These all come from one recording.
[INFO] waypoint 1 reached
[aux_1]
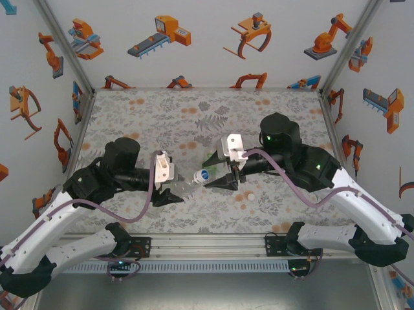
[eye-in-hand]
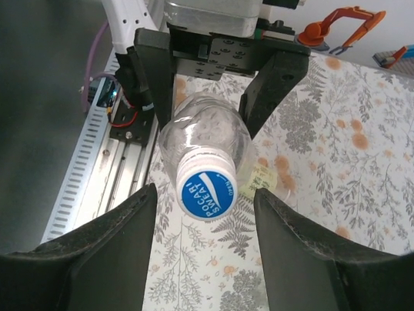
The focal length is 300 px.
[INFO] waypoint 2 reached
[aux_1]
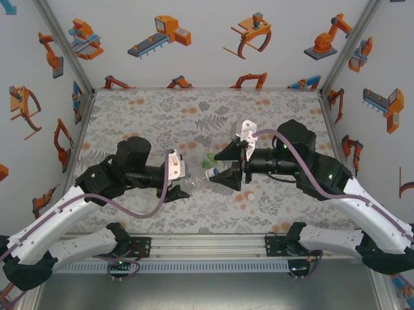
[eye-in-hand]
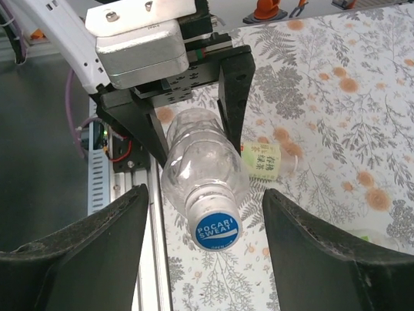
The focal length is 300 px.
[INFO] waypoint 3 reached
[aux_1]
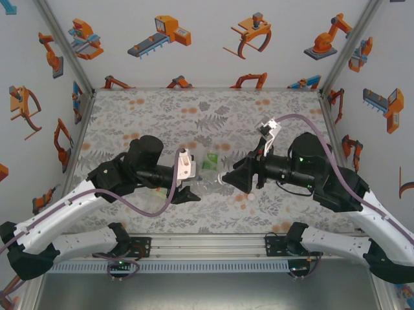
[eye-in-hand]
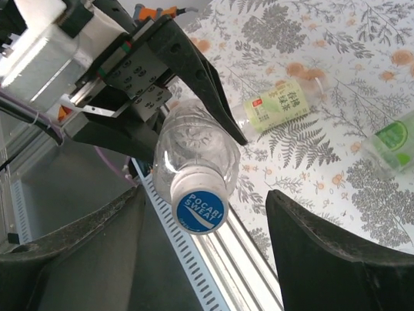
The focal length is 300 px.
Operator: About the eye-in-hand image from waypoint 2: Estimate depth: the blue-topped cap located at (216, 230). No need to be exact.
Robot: 17 cm.
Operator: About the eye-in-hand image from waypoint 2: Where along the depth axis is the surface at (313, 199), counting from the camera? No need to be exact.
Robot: 54 cm.
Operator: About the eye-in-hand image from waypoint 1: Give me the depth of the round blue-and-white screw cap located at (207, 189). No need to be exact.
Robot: 14 cm.
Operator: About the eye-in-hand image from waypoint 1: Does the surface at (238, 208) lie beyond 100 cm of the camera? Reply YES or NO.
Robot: NO.
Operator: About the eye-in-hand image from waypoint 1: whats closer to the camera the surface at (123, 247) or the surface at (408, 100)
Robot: The surface at (123, 247).
